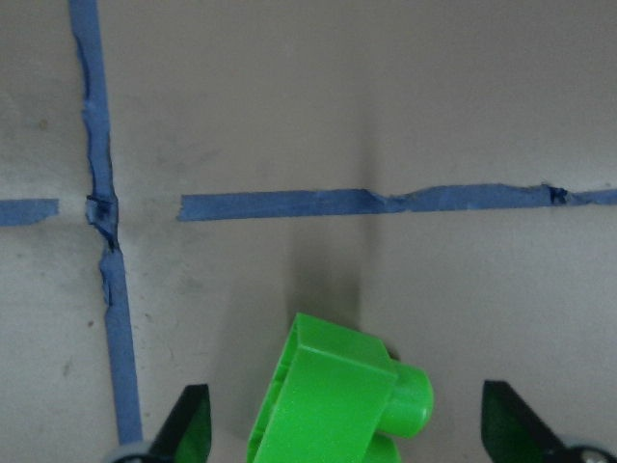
The camera sees the surface at column 123, row 282 at a depth of 7.1 in.
The surface at column 474, row 371 lies at a distance from the surface at column 531, row 266 of about 2.0 in.
Measured in 3D, the distance from the surface at column 123, row 282 to the surface at column 292, row 272 is 2.7 in.
The surface at column 330, row 384 sits 6.1 in from the camera.
Going straight from the surface at column 330, row 384 to the surface at column 526, row 283 covers 3.7 in.
